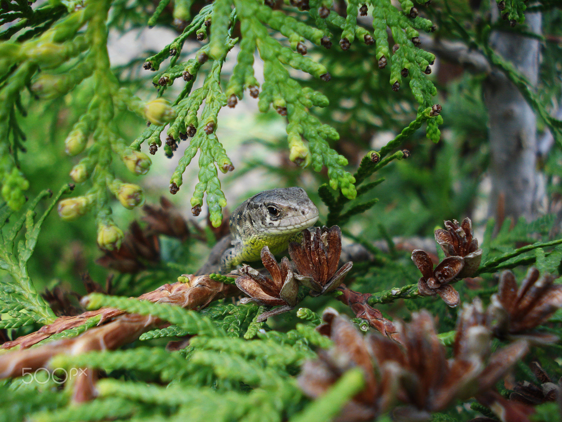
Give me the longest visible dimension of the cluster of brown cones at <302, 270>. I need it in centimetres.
1.8
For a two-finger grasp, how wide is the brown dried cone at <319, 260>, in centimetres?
1.0
